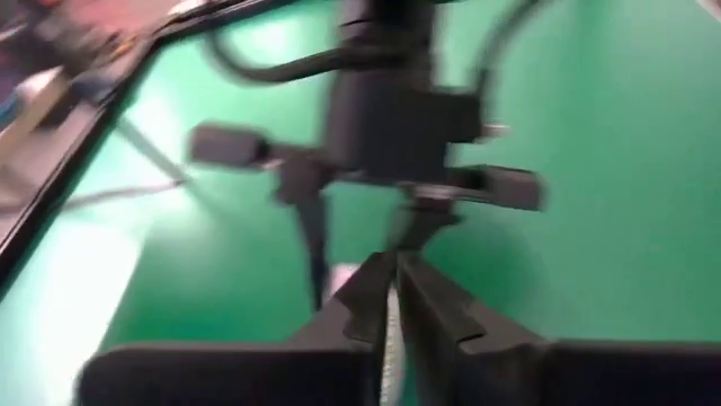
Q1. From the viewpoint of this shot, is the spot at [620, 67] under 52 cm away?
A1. Yes

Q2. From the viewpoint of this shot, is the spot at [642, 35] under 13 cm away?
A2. No

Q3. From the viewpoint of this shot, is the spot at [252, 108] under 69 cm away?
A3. Yes

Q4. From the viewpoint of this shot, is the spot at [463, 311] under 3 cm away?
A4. No

